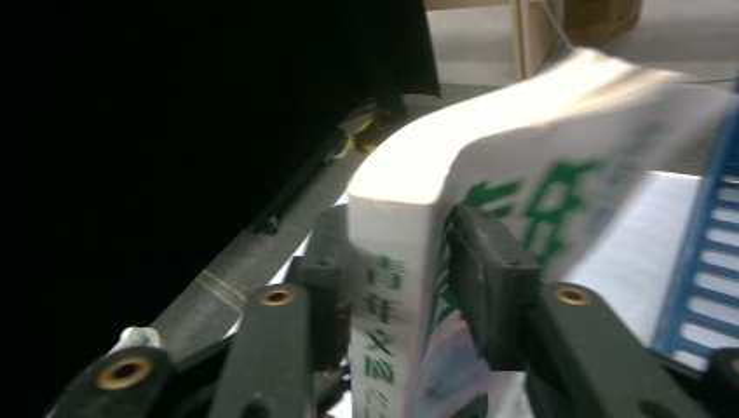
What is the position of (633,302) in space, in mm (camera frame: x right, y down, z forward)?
(212, 74, 302)

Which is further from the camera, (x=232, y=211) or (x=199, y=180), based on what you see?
(x=232, y=211)

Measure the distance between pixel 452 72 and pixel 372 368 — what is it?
202.1 cm

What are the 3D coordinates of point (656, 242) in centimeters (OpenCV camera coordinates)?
(25.1, 2.9, 32.8)

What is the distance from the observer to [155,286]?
1251mm

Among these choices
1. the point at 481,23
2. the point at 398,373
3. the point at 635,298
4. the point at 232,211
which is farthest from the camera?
the point at 481,23

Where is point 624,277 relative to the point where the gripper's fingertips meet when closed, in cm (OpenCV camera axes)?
(20.7, 5.1, 20.5)

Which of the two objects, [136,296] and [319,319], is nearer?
[319,319]

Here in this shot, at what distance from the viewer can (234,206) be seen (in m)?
1.390

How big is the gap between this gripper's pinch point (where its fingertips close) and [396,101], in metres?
1.640

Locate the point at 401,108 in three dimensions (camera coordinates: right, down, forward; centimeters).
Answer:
(14.8, -45.8, 171.4)

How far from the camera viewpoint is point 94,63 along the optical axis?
3.018 feet

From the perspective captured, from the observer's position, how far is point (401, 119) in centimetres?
175.5

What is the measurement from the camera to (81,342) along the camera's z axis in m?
1.116

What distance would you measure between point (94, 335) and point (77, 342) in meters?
0.044

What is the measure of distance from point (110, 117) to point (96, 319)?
0.608 m

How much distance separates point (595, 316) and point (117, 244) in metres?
1.302

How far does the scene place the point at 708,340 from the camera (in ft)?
0.883

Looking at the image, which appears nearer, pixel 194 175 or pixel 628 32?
pixel 194 175

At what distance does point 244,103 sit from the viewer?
4.193ft

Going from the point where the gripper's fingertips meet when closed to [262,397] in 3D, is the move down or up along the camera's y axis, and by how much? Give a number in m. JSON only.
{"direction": "down", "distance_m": 0.017}

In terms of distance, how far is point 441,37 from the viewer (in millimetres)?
2248

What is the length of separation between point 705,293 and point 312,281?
0.348 meters

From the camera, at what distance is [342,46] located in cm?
152.7

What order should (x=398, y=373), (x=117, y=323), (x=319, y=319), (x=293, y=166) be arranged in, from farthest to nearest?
1. (x=293, y=166)
2. (x=117, y=323)
3. (x=398, y=373)
4. (x=319, y=319)

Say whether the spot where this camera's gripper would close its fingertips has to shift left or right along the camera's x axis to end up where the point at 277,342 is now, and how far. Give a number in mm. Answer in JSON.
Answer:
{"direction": "left", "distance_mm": 23}

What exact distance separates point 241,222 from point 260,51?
617 mm
